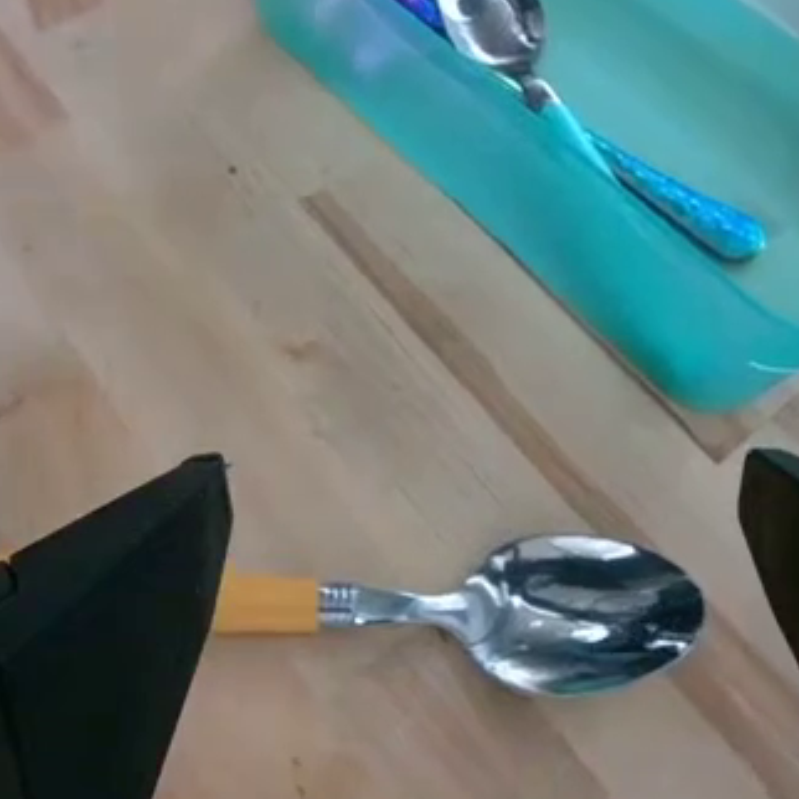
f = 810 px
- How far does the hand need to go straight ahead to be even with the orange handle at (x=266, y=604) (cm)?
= 7.7
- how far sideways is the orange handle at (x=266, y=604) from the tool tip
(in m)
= 0.053 left
